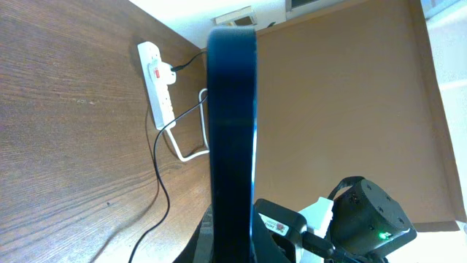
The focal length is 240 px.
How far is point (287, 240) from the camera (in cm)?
15.8
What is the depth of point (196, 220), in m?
0.65
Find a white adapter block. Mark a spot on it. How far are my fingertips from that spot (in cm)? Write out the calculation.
Where the fingertips would meet: at (231, 215), depth ≈ 9.5 cm
White adapter block: at (159, 77), depth ≈ 52.8 cm
Ahead = object depth - fingertip depth = 52.8 - 9.5 = 43.3 cm
Right of the fingertips ≈ -16.5 cm
Down from the fingertips ≈ -15.6 cm
Straight-line distance = sqrt(ahead^2 + right^2 + down^2) = sqrt(43.3^2 + (-16.5)^2 + (-15.6)^2) = 48.9 cm
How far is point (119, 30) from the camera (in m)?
0.50
